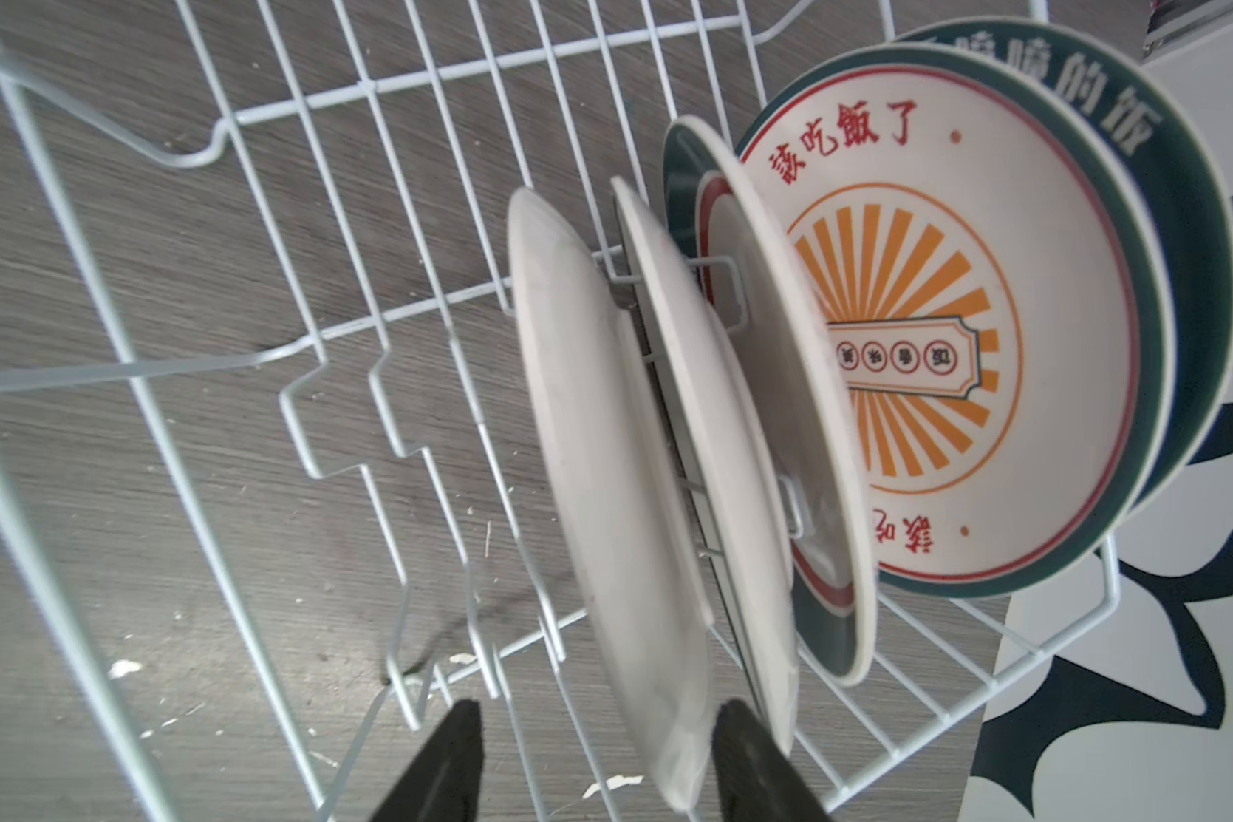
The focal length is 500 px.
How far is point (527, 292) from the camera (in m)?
0.101
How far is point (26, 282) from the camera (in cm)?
19.0
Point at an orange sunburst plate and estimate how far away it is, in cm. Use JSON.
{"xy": [924, 337], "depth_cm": 16.1}
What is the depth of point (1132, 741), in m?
0.341
